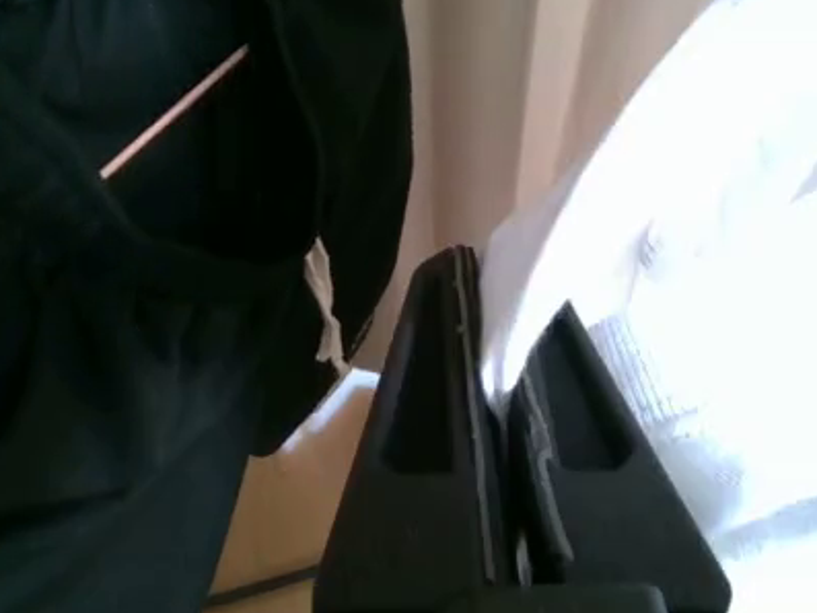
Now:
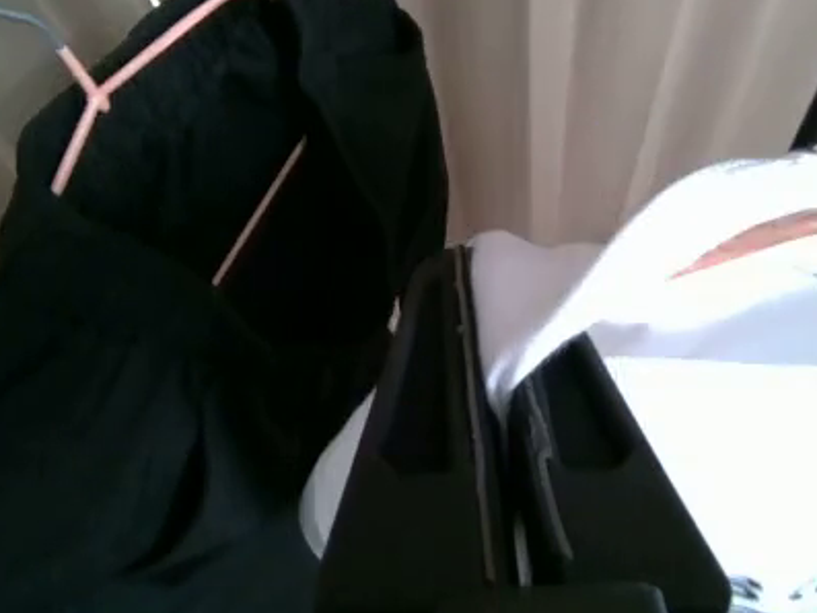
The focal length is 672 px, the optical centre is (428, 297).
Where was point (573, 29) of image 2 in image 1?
[571, 64]
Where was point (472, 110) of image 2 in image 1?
[457, 129]
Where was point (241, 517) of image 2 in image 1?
[77, 462]
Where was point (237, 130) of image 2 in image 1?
[165, 6]
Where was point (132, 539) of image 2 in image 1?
out of view
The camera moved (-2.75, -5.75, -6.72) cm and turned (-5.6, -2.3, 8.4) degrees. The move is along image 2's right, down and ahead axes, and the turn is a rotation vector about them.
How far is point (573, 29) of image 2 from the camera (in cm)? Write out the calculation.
In image 1: (571, 64)
Lens distortion: small
Corrected for the turn = (571, 64) rotated by (5.6, 2.3, -8.4) degrees = (563, -36)
Disparity in y = -36 - 29 = -65 px
Pixels from centre = -36 - 297 = -333 px
Depth = (focal length * move down - pixels from centre * move ahead) / disparity = (672 * (-5.75) - (-333) * (-6.72)) / (-65) = (-3864 - 2237.76) / (-65) = -6101.76 / (-65) = 93.9 cm
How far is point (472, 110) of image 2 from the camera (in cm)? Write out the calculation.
In image 1: (457, 129)
Lens distortion: small
Corrected for the turn = (457, 129) rotated by (5.6, 2.3, -8.4) degrees = (455, 53)
Disparity in y = 53 - 110 = -57 px
Pixels from centre = 53 - 297 = -244 px
Depth = (focal length * move down - pixels from centre * move ahead) / disparity = (672 * (-5.75) - (-244) * (-6.72)) / (-57) = (-3864 - 1639.68) / (-57) = -5503.68 / (-57) = 96.6 cm
